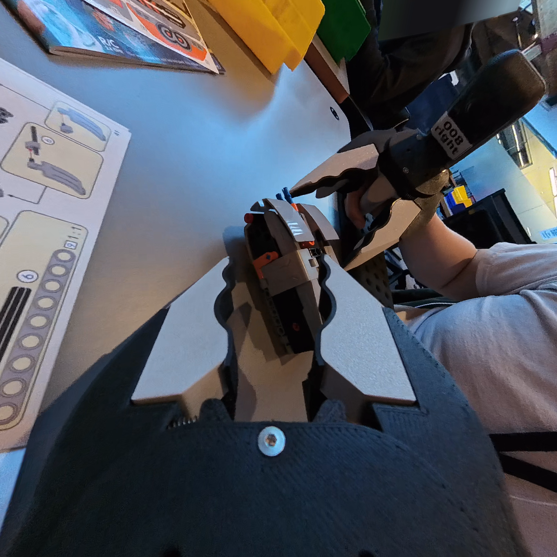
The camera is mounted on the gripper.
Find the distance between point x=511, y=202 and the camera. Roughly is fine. Around 459 cm.
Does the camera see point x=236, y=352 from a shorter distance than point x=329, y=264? no
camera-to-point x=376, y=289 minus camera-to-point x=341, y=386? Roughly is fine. Point x=376, y=289 is 24 cm farther back.
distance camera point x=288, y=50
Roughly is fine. About 34 cm from the camera.
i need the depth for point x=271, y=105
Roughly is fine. It's about 34 cm away.
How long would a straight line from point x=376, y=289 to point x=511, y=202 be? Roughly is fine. 635 cm
